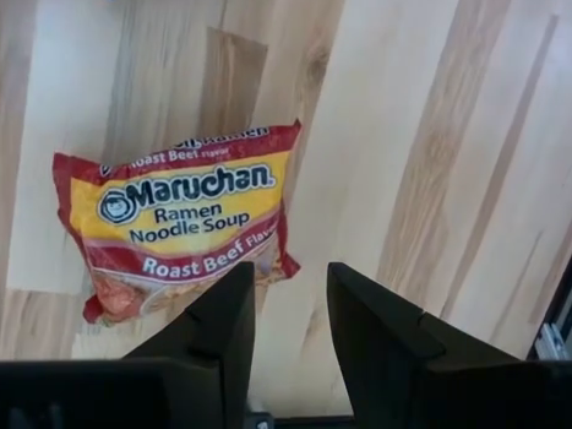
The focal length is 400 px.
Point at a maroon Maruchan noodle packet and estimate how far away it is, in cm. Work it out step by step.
Position in the image: (179, 221)
Edge pixels: (75, 240), (285, 212)
Size in the image = √((285 - 75)² + (240 - 212)²) = 212 px
Physical size ≈ 12.1 cm
Depth = focal length × physical size / size in the image = 400 × 12.1 / 212 = 22.8 cm
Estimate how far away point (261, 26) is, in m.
0.246
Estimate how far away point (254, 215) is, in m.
0.232
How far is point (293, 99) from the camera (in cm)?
26.6
